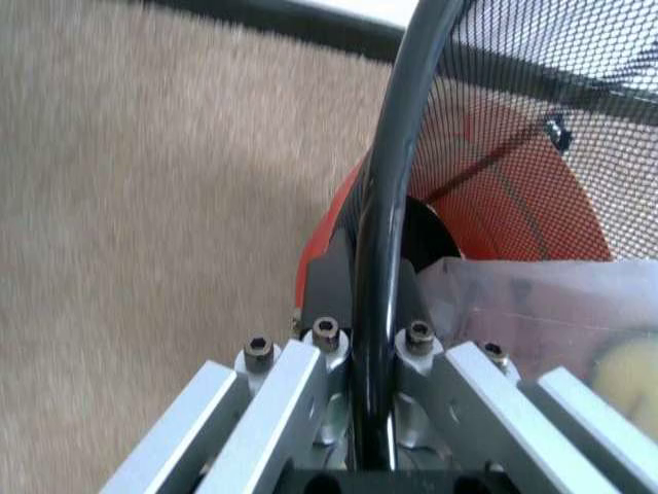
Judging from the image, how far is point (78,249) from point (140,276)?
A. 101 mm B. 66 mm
B
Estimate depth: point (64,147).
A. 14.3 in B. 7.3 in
A
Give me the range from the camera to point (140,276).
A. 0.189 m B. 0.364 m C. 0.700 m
B
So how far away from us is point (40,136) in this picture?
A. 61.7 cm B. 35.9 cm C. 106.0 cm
B
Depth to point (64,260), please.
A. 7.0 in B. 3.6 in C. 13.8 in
C
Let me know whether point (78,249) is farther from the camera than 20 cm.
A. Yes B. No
A
